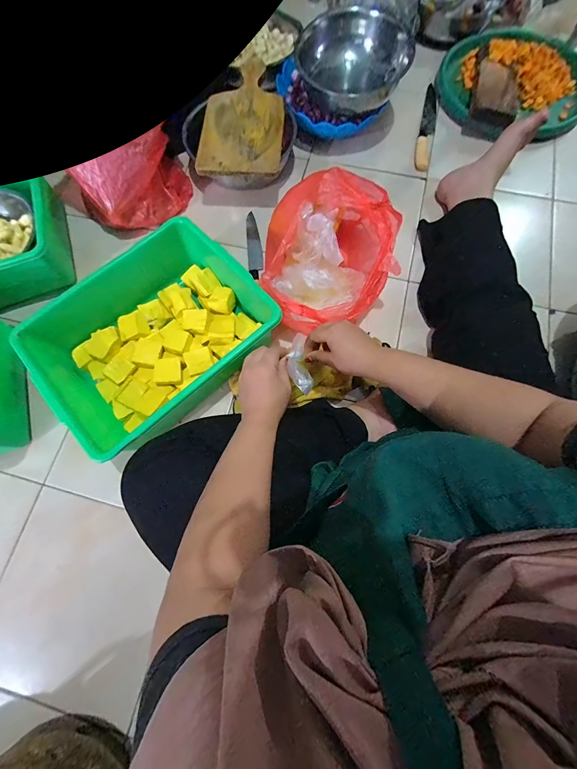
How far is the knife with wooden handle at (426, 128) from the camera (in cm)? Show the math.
Opposite edges: (432, 83), (417, 171)
Physical span: about 22.8 cm
Apparent span = sqrt((432 - 417)^2 + (171 - 83)^2) = 89 px
Focal length: about 300 px
Depth = focal length * physical span / apparent span = 300 * 22.8 / 89 = 76.9 cm
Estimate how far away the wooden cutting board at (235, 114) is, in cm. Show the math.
Opposite edges: (251, 57), (251, 174)
Physical span: about 26.3 cm
Apparent span = 174 - 57 = 117 px
Depth = focal length * physical span / apparent span = 300 * 26.3 / 117 = 67.4 cm
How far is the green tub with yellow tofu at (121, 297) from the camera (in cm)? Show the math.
Opposite edges: (53, 413), (247, 271)
Physical span: about 46.3 cm
Apparent span = sqrt((247 - 53)^2 + (413 - 271)^2) = 240 px
Depth = focal length * physical span / apparent span = 300 * 46.3 / 240 = 57.9 cm
